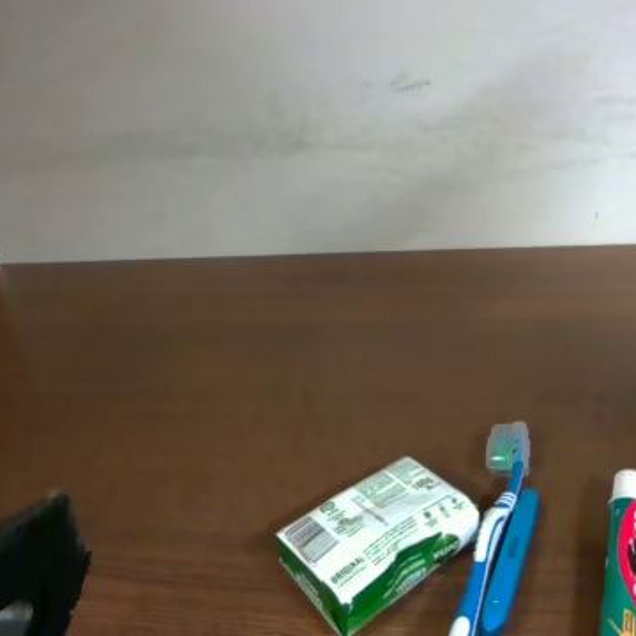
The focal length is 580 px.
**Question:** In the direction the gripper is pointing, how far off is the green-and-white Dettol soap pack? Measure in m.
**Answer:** 0.11

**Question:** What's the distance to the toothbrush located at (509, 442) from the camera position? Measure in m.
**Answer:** 0.33

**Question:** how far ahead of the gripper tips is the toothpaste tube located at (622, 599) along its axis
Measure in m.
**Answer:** 0.09

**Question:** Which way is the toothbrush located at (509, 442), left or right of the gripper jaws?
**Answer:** right

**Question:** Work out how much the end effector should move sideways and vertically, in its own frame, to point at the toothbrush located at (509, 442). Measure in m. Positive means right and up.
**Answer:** 0.08, -0.14

